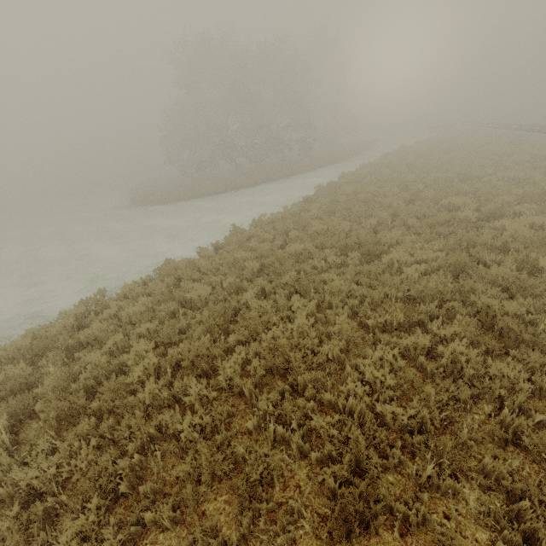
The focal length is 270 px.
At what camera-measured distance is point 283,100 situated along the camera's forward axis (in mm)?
33781

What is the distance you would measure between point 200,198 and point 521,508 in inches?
1092

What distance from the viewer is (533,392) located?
393cm

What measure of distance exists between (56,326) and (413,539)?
26.8 feet

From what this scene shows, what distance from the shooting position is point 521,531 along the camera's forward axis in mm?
2600

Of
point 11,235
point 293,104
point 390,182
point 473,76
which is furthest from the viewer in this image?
point 473,76

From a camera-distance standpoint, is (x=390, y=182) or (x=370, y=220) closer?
(x=370, y=220)

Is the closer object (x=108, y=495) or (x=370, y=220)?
(x=108, y=495)

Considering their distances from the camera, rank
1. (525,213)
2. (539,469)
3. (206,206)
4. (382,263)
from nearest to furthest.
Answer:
(539,469) → (382,263) → (525,213) → (206,206)

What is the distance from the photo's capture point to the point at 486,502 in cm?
286

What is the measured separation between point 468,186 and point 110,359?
1622cm

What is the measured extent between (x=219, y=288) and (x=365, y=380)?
4709mm

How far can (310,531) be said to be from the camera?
2.93 m

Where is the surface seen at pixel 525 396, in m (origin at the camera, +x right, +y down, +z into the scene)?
(3.45, 1.68, 3.72)

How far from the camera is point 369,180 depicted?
55.4ft

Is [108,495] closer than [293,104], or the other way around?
[108,495]

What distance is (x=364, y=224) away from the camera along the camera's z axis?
10352mm

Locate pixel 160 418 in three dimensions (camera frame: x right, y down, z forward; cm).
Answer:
(-176, 229, 429)
